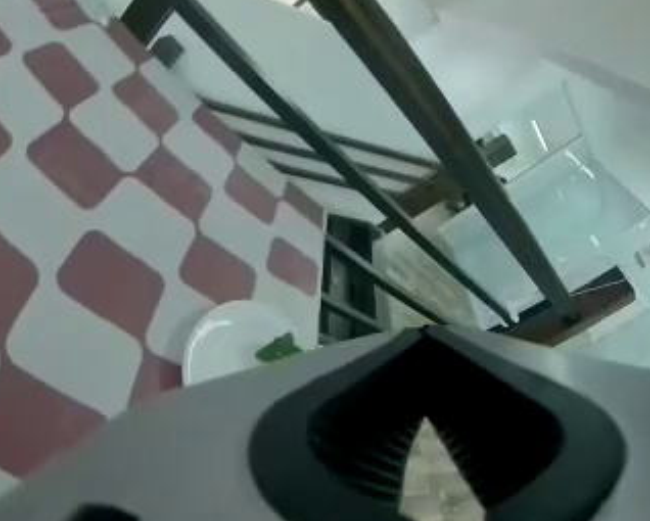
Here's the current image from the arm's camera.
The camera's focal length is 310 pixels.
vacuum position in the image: not in this picture
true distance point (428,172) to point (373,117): 0.67 m
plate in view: yes
